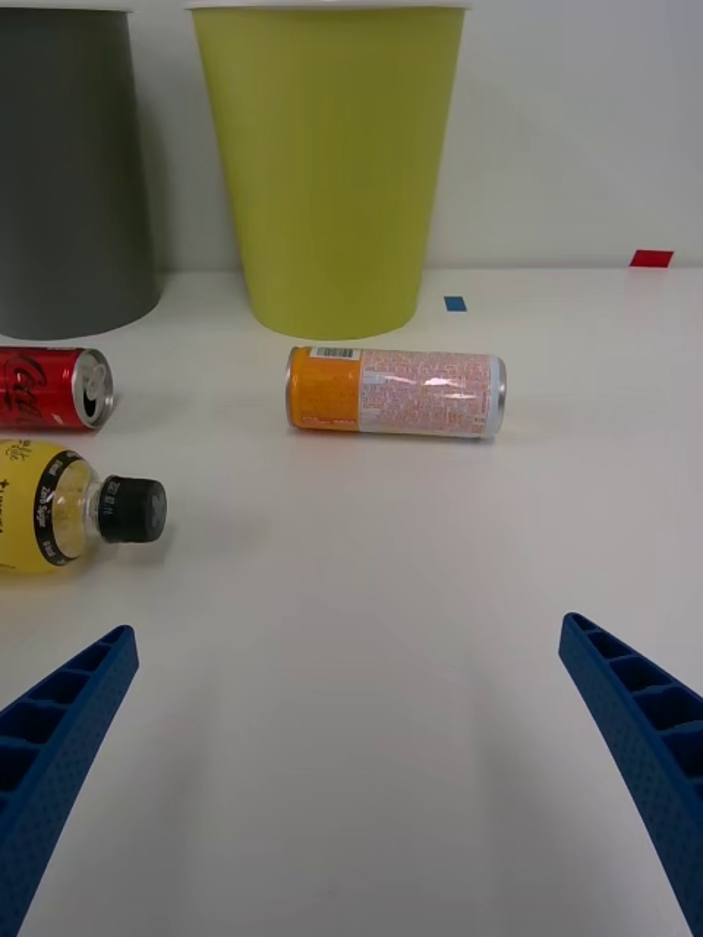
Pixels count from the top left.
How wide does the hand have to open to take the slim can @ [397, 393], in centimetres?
I'd say 5.2 centimetres.
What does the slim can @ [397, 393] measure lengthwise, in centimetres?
It measures roughly 13.1 centimetres.
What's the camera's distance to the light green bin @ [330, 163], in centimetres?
The depth is 39.9 centimetres.
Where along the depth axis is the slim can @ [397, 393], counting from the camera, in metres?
Close to 0.347 metres.
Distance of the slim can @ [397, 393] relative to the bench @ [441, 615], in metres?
0.141 metres or so.
